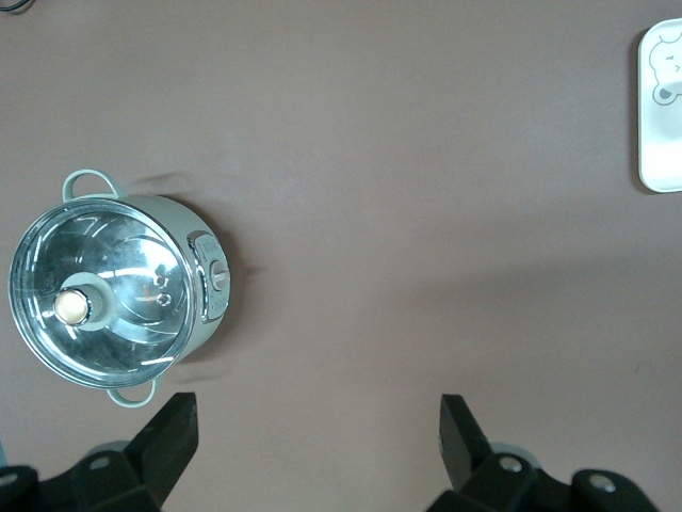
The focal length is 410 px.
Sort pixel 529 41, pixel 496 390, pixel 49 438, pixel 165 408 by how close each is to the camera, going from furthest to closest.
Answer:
pixel 49 438, pixel 496 390, pixel 529 41, pixel 165 408

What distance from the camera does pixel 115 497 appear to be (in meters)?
0.087

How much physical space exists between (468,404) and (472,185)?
33.3 cm

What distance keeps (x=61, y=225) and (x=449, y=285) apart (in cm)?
52.7

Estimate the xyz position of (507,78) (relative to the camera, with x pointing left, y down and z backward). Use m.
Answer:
(-0.225, -0.251, -0.565)

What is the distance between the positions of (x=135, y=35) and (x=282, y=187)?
0.995 ft

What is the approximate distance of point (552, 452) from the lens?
63.6cm

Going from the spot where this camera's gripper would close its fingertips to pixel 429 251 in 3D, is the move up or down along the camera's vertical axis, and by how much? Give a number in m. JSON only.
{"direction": "up", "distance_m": 0.076}

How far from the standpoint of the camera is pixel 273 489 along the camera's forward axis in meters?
0.678

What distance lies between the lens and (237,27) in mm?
580

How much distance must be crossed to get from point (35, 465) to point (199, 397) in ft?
1.062

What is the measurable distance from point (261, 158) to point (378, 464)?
0.511 m

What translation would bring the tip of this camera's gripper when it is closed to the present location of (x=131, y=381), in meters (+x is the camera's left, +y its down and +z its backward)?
(0.265, 0.094, -0.366)

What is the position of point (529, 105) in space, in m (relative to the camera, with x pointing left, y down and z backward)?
(-0.256, -0.215, -0.568)

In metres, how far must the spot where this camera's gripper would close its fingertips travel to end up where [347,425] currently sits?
0.528

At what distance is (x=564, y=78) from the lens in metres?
0.560

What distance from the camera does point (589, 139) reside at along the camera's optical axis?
1.866ft

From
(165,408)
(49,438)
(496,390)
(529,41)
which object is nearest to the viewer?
(165,408)

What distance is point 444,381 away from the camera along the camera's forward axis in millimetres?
632

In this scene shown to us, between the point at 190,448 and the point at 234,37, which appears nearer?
the point at 190,448

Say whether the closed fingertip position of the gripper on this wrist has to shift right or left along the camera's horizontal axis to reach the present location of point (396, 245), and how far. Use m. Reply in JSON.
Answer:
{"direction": "right", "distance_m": 0.088}

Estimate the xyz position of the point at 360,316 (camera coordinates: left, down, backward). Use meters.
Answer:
(-0.025, 0.084, -0.627)

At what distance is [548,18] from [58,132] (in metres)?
0.724

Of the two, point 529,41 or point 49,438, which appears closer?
point 529,41

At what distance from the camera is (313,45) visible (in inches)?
22.71

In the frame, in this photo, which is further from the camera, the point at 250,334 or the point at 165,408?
the point at 250,334

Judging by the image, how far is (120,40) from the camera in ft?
1.949
